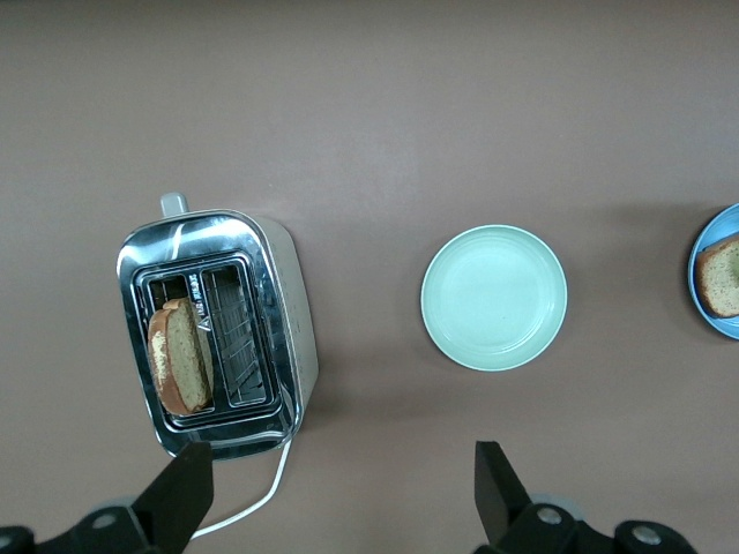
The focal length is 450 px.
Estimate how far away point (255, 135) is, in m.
0.597
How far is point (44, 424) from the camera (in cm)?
62.5
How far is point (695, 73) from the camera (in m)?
0.602
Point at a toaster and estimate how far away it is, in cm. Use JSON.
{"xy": [273, 312], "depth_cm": 43.6}
